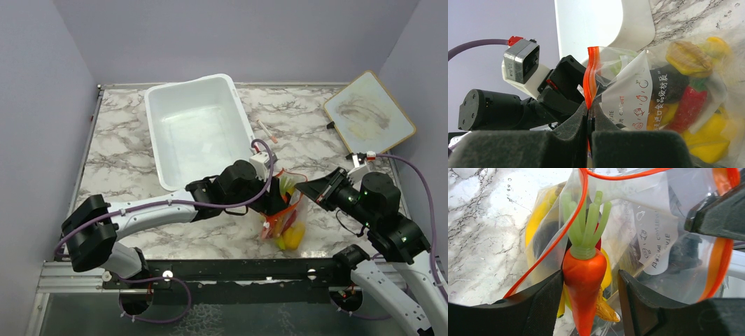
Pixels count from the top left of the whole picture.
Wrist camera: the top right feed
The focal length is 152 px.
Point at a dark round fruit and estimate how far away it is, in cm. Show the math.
Location: (668, 84)
Edge pixels: (668, 64), (671, 103)
Size in the image = √((671 - 668)² + (103 - 64)²) = 39 px
True size ≈ 4.9 cm
Distance = focal length · true size / size in the image = 152 · 4.9 / 39 = 19.1 cm
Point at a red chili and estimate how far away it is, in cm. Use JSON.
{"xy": [689, 105], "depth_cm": 20.0}
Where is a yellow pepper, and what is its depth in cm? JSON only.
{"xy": [709, 143], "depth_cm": 23.4}
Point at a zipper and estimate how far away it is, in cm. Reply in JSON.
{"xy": [591, 75], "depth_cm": 15.2}
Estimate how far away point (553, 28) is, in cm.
85.0
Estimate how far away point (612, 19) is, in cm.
50.6
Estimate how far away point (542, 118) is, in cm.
24.0
